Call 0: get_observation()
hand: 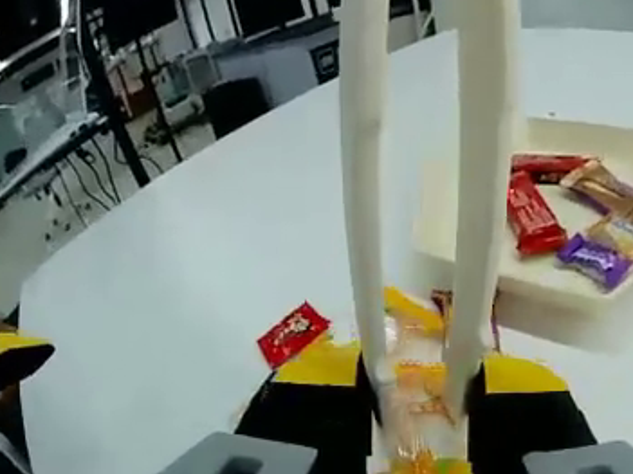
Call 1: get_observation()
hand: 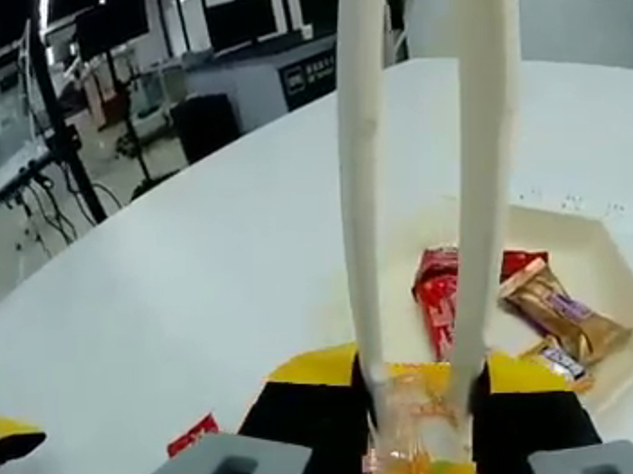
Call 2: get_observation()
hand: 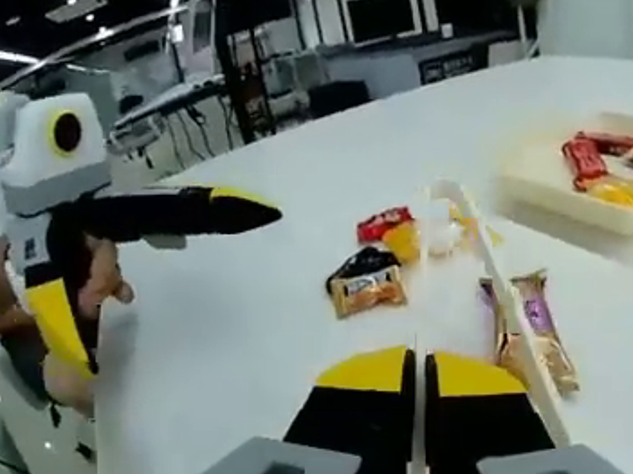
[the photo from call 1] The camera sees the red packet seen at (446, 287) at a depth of 24 cm.
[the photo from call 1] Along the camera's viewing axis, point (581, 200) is 29 cm out.
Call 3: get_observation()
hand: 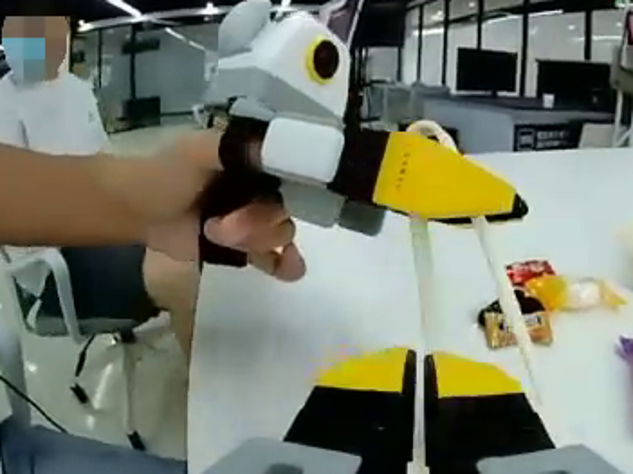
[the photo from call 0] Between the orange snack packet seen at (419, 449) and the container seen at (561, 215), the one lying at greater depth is the container.
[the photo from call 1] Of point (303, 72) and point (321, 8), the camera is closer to point (303, 72).
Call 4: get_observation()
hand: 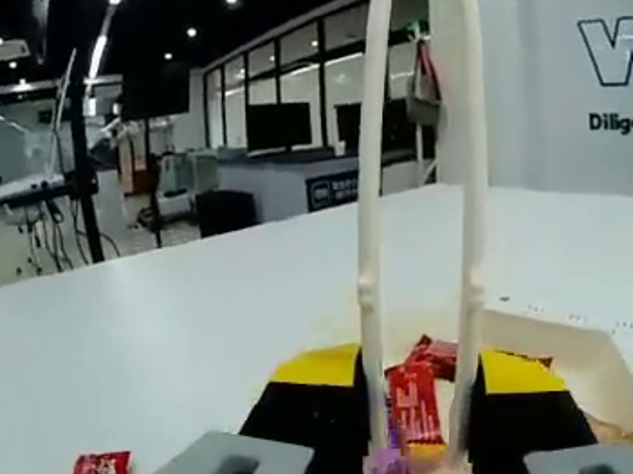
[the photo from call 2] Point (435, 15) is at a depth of 354 cm.
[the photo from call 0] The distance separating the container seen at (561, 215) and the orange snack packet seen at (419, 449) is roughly 21 cm.
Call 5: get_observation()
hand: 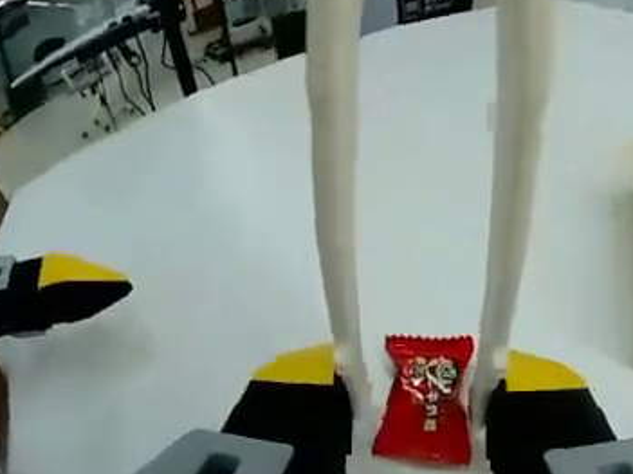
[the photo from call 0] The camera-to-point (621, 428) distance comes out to 12 cm.
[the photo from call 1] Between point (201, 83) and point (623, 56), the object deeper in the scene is point (201, 83).
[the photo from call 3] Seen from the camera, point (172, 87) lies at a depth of 500 cm.
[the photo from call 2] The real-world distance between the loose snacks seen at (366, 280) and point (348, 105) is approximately 260 cm.
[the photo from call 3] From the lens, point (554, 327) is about 22 cm away.
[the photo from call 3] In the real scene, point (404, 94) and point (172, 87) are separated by 335 cm, point to point.
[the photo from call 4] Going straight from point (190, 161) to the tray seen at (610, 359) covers 499 cm.
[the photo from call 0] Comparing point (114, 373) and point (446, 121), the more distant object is point (446, 121).
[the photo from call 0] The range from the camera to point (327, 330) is 23 cm.
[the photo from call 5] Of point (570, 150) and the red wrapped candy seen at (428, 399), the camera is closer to the red wrapped candy seen at (428, 399).
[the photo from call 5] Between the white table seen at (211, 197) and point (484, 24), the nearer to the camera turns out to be the white table seen at (211, 197).
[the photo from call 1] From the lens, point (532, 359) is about 18 cm away.
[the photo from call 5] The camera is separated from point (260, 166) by 28 cm.
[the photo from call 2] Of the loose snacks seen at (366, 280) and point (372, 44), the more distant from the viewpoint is point (372, 44).
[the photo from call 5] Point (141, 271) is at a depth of 22 cm.
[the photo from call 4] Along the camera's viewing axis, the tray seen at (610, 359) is 17 cm out.
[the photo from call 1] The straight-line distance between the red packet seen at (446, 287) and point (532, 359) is 8 cm.
